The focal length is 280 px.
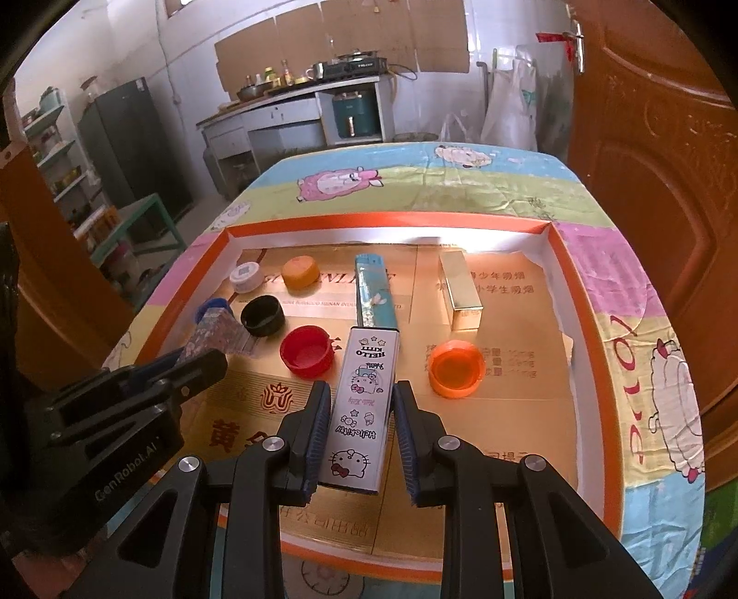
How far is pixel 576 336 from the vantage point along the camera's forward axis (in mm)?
140

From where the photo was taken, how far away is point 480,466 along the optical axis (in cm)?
6.6

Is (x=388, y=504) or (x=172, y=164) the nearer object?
(x=388, y=504)

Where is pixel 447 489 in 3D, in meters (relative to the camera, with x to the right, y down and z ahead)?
(0.023, 0.048, 0.065)

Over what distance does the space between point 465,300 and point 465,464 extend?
0.358 ft

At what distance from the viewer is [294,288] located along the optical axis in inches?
8.57

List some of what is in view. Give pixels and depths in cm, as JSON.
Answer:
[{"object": "white Hello Kitty box", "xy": [364, 406], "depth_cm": 11.4}, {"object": "teal box", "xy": [375, 295], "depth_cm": 18.1}, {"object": "gold box", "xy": [458, 292], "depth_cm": 16.4}, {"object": "cartoon sheep cloth", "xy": [415, 180], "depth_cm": 32.1}]

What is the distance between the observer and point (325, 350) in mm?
168

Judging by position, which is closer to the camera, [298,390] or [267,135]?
[298,390]

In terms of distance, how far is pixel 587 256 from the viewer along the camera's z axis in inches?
7.87

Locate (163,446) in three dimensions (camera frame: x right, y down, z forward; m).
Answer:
(-0.071, 0.047, 0.075)

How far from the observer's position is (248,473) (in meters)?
0.06

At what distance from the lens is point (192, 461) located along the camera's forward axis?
0.212 ft

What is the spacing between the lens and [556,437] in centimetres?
11.6

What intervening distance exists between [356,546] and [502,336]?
14.3cm

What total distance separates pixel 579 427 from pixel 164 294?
0.37 m

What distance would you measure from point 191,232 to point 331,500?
7.473 feet

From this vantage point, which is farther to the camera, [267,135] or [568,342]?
[267,135]
